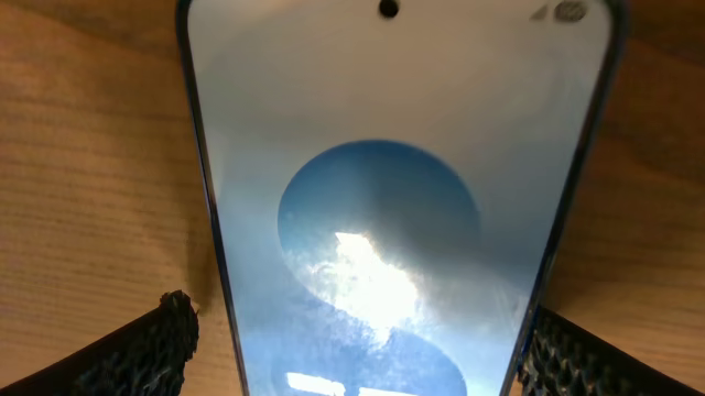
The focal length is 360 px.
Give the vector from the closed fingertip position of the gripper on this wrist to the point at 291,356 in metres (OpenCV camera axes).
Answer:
(-0.016, 0.009, 0.002)

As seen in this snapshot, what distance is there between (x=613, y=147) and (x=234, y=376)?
4.86 inches

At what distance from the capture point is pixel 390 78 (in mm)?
65

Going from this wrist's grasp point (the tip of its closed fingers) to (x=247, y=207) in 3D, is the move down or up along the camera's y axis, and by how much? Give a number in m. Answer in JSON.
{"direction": "up", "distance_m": 0.032}

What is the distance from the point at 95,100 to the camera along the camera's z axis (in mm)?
78

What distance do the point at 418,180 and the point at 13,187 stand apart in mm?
102

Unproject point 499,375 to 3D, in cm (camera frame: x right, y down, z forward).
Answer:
(3.8, 4.6, 9.3)

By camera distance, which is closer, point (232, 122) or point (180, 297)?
point (232, 122)

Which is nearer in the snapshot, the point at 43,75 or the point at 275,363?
the point at 43,75

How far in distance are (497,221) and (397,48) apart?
4.1 centimetres

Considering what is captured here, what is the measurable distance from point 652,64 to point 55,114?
124 millimetres

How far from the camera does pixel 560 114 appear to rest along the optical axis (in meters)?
0.066

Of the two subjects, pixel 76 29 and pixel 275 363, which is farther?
pixel 275 363

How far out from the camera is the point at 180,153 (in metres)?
0.082

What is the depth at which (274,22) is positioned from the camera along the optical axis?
0.064 meters

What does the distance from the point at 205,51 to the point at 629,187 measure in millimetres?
92

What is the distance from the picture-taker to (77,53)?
74mm

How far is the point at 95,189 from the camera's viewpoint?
0.089 meters

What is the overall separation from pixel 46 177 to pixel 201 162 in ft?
0.141

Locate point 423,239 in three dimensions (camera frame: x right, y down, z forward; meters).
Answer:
(0.015, 0.009, 0.078)

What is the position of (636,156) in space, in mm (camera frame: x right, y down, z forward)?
(58, -9, 73)

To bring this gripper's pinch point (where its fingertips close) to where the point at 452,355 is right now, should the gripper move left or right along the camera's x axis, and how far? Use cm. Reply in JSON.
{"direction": "right", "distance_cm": 2.6}

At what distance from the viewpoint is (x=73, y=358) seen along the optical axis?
0.065 meters

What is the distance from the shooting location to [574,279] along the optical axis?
3.47 inches

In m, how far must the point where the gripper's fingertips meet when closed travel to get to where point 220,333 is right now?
0.042
